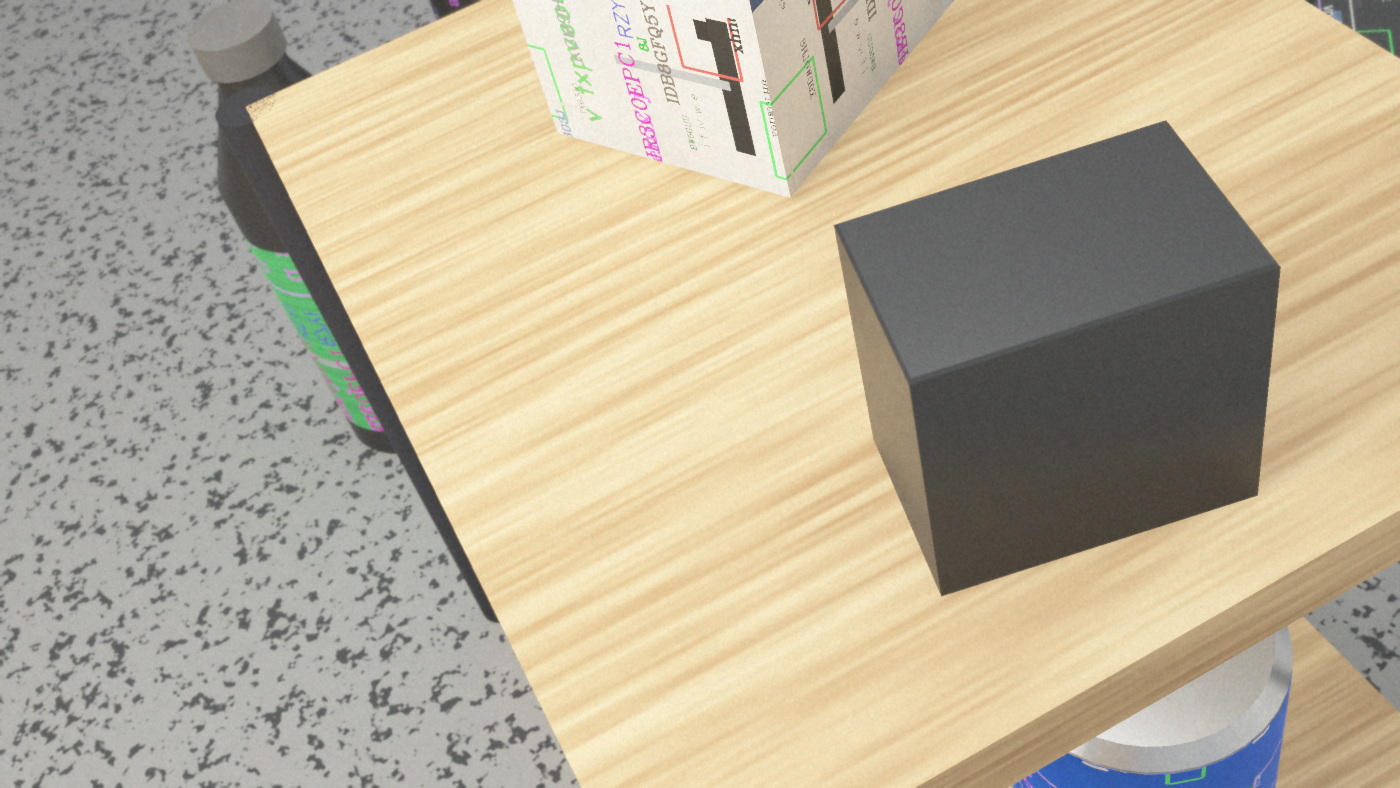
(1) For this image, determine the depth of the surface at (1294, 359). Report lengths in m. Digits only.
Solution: 0.277
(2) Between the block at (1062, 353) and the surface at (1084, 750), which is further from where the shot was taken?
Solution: surface at (1084, 750)
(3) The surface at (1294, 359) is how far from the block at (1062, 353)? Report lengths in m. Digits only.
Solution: 0.078
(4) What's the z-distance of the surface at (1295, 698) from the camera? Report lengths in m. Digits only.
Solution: 0.467
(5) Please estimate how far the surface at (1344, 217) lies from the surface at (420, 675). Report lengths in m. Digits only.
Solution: 0.372
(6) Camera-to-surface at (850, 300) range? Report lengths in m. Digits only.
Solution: 0.254
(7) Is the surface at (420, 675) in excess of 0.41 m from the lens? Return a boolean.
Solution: true
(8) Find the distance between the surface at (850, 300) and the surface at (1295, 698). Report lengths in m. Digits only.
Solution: 0.285
